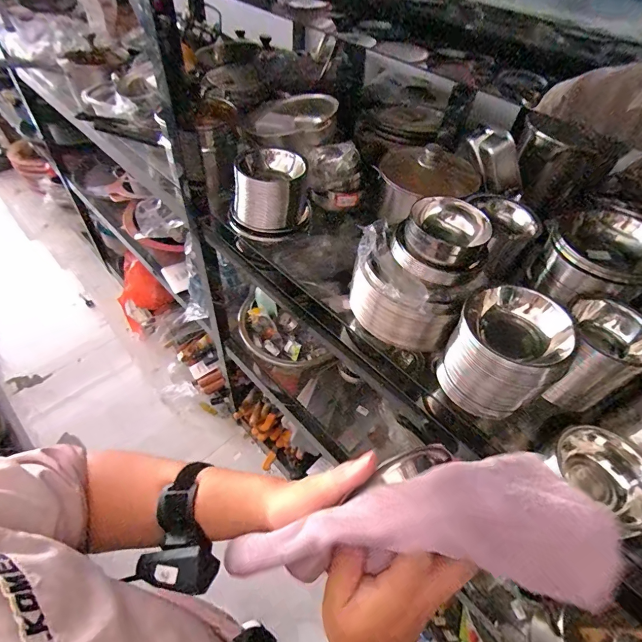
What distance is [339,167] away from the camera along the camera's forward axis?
764mm

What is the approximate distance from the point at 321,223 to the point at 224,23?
84.0 centimetres

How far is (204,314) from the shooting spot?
47.88 inches

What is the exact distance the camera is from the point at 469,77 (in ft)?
3.66

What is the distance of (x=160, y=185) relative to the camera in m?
1.02

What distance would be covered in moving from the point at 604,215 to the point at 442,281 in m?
0.28

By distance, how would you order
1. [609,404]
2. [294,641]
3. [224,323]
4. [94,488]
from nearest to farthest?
[94,488] < [609,404] < [224,323] < [294,641]

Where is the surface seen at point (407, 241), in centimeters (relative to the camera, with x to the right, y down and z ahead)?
(12.6, -11.6, 53.1)

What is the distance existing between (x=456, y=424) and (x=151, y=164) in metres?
1.08

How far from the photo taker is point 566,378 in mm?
521

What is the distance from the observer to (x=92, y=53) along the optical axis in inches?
43.77

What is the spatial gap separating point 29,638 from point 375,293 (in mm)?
509

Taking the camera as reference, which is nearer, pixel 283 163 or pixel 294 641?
pixel 283 163

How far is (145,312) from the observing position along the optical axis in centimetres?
199.6

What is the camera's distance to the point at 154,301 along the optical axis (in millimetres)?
1918

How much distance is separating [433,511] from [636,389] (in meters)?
0.44

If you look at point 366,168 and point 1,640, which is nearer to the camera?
point 1,640

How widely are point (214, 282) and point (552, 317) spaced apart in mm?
937

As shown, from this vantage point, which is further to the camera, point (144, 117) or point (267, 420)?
point (267, 420)

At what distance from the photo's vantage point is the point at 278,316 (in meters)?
1.08

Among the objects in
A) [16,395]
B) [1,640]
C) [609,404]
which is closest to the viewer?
[1,640]

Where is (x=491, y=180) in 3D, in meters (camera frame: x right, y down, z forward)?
(0.338, -0.278, 0.727)

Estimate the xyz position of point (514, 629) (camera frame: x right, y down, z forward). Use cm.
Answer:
(45.8, 73.0, 86.8)
